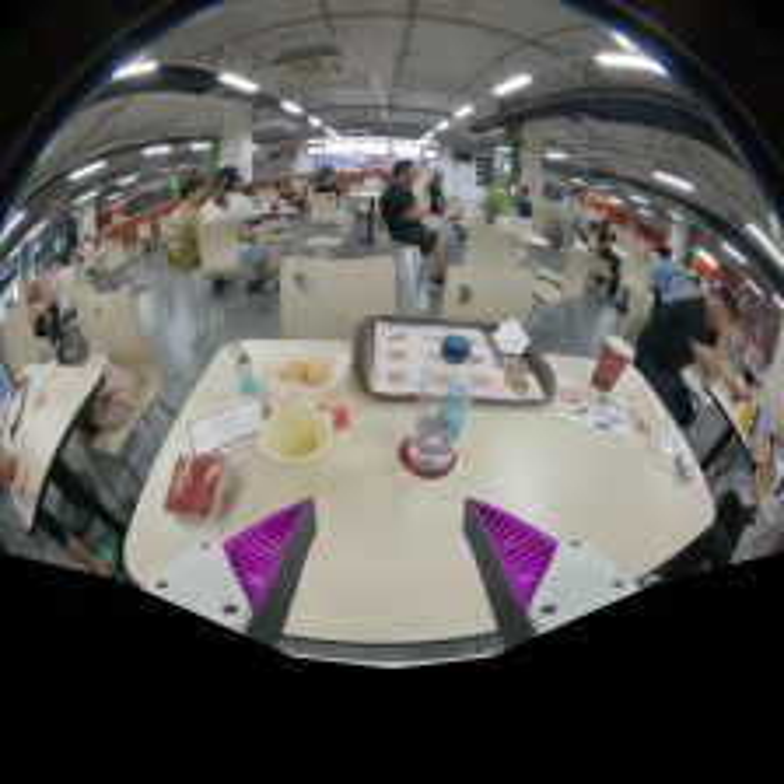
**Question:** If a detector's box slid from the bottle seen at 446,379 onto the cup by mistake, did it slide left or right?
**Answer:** right

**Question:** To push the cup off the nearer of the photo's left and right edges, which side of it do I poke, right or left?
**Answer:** left

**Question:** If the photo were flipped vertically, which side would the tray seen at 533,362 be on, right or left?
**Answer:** right

